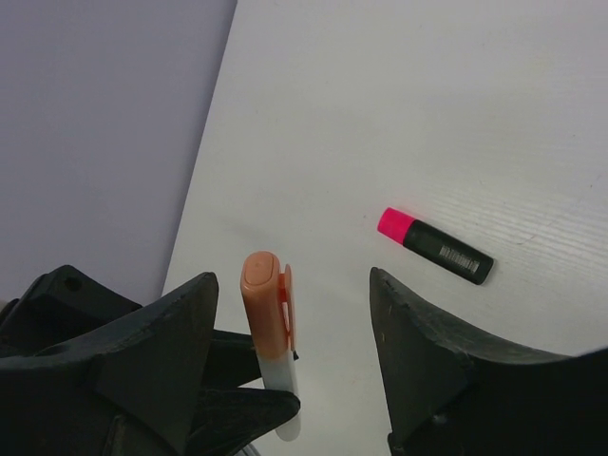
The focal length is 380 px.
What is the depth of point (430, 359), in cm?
7.8
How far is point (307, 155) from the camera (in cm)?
45.9
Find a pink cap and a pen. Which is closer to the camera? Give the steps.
Pink cap: pixel (393, 225), depth ≈ 34.0 cm
Pen: pixel (267, 292), depth ≈ 13.4 cm
Compare the depths: 13.4 < 34.0
Answer: pen
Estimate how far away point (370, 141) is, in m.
0.39
